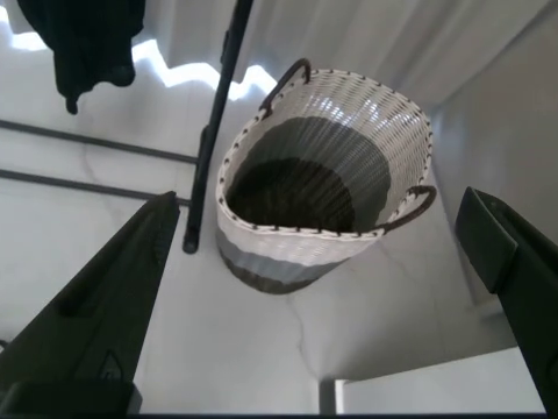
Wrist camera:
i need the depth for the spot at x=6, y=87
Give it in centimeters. roughly 101.1 centimeters
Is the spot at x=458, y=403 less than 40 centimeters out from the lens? nope
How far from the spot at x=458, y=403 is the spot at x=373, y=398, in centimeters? roughly 22.2 centimeters
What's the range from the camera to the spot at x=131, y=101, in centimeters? roughly 111.7 centimeters
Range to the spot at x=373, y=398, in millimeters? roughly 722 millimeters
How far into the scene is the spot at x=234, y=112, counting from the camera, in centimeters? roughly 122.1 centimeters
